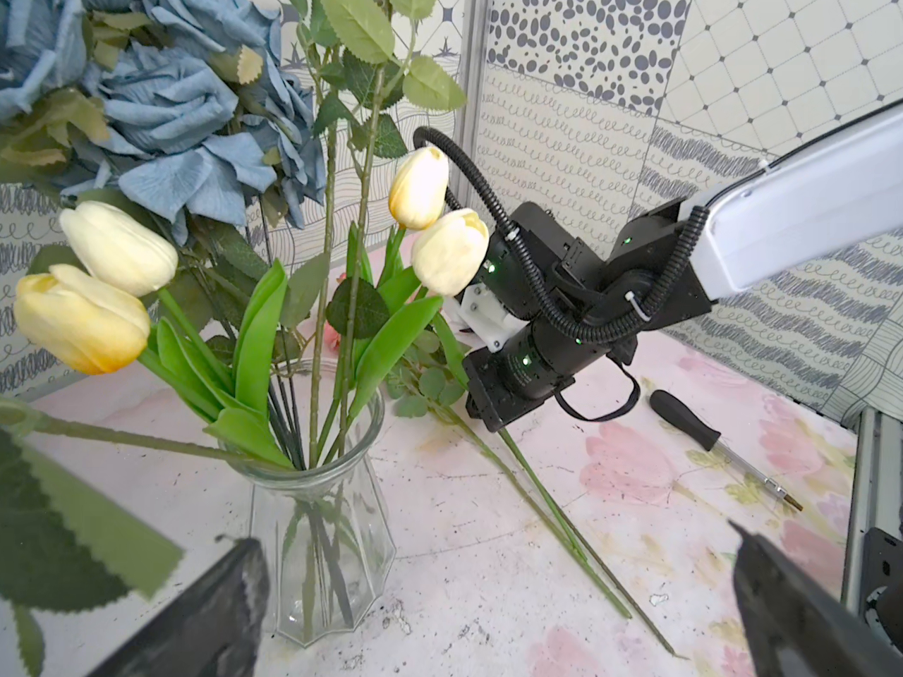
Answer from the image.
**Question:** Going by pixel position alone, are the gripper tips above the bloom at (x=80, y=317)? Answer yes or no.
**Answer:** No

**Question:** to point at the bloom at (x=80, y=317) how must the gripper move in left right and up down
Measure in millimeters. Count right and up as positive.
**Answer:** -156, 2

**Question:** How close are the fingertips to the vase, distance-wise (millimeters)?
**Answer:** 241

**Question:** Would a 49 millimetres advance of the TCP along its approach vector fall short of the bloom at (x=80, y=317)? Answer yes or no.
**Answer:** Yes

